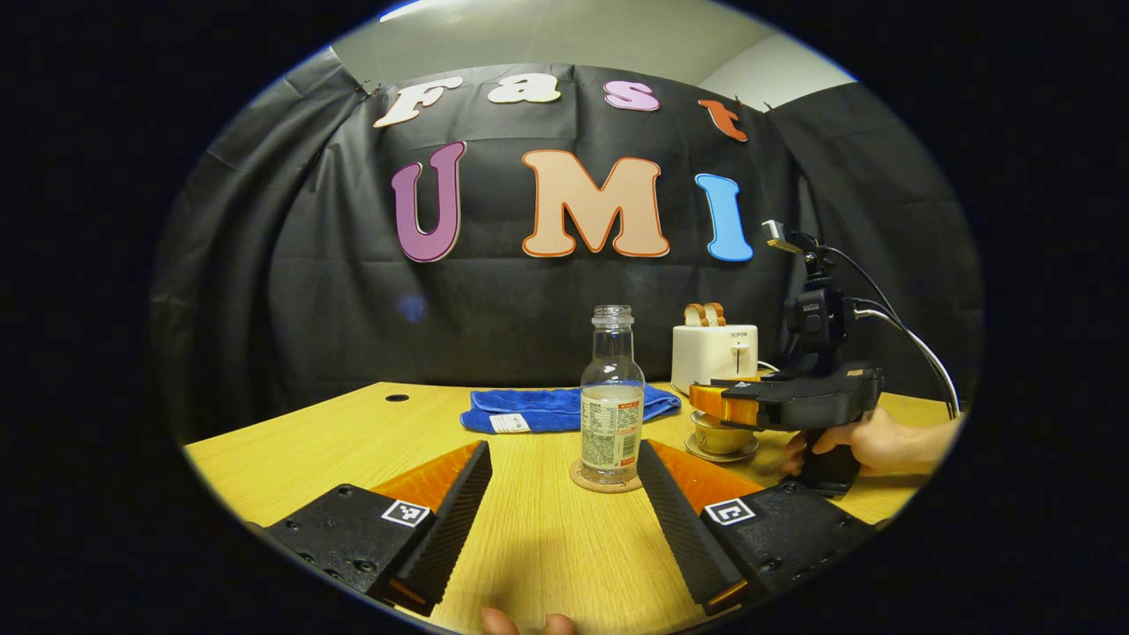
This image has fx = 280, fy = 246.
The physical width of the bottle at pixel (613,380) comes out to 2.1 in.
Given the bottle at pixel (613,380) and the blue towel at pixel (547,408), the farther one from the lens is the blue towel.
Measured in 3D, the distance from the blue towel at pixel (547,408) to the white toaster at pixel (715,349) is 11.8 in.
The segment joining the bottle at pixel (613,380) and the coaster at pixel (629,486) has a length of 5.0 in.
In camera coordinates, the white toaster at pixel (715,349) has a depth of 16.7 in.
